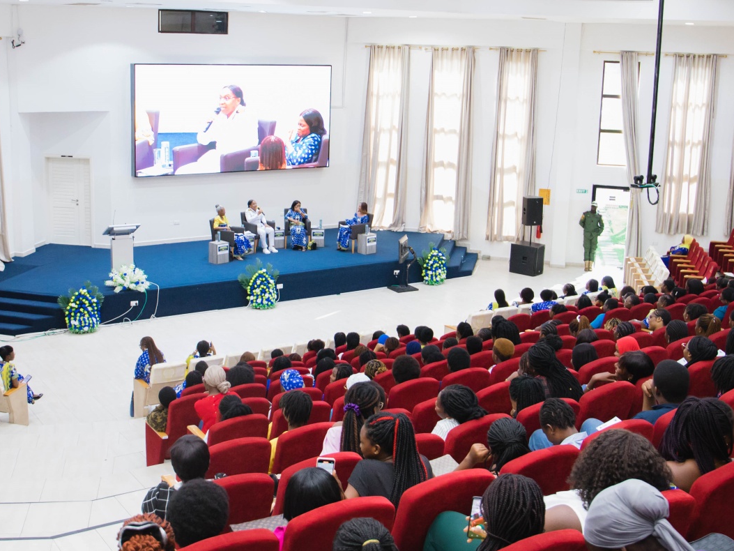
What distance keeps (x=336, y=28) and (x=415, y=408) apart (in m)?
13.6

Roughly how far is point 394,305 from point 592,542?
492 inches

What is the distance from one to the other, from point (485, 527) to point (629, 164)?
15450 mm

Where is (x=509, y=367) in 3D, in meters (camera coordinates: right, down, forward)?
(1.08, 0.71, 6.59)

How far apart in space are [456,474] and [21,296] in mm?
11395

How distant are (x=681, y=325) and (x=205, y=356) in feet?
17.2

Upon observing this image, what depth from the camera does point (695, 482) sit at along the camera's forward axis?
3316mm

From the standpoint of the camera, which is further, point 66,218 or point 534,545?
point 66,218

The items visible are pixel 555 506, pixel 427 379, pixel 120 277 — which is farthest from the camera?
pixel 120 277

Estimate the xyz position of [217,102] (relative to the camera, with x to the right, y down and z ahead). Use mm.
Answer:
(-3010, -3459, 16279)

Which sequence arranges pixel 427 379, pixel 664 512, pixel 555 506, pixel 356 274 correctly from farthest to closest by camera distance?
1. pixel 356 274
2. pixel 427 379
3. pixel 555 506
4. pixel 664 512

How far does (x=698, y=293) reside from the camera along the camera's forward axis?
951 centimetres

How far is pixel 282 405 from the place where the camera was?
17.6ft

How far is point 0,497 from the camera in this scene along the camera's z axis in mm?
6284

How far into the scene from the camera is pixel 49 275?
14018mm

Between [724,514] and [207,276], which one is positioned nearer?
[724,514]

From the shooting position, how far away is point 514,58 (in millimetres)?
17475

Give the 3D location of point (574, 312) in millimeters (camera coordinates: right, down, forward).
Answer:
(2249, 394, 9346)

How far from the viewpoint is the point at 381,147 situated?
18541 millimetres

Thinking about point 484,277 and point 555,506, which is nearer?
point 555,506

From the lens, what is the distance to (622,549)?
253cm

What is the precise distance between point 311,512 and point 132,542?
103cm

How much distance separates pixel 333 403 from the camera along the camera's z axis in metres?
6.35
